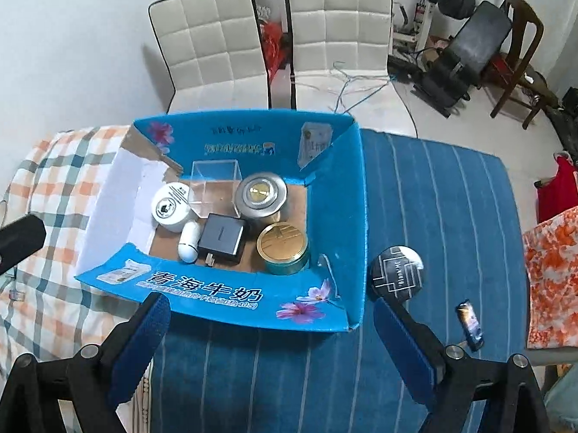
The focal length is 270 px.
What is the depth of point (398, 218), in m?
0.368
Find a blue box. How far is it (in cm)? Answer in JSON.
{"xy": [321, 297], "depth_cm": 27.8}
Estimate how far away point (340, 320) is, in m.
0.232
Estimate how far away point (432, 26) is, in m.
1.345
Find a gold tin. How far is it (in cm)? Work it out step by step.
Pixel: (281, 244)
Edge pixels: (280, 222), (284, 274)
Size in pixels = √((284 - 280)² + (274 - 222)²) = 52 px
Physical size ≈ 6.7 cm
Depth = focal length × physical size / size in pixels = 270 × 6.7 / 52 = 34.8 cm
